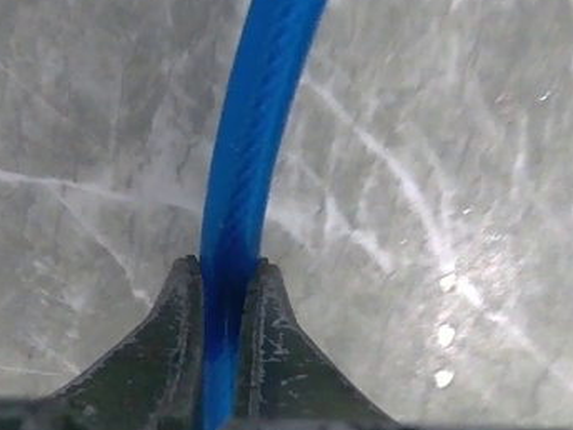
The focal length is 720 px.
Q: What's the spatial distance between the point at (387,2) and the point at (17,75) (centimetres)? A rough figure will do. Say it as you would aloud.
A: Eight centimetres.
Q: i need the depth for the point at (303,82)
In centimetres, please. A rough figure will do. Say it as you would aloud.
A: Fifteen centimetres.
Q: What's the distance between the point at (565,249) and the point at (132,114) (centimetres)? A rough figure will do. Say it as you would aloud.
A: Ten centimetres.
